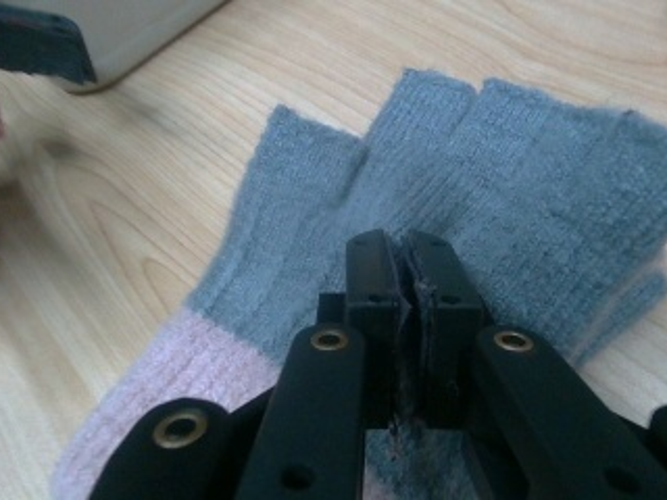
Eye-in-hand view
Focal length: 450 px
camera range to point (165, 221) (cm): 21
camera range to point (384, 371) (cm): 8
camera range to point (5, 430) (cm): 17
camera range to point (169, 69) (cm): 26
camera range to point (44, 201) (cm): 23
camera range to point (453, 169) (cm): 10
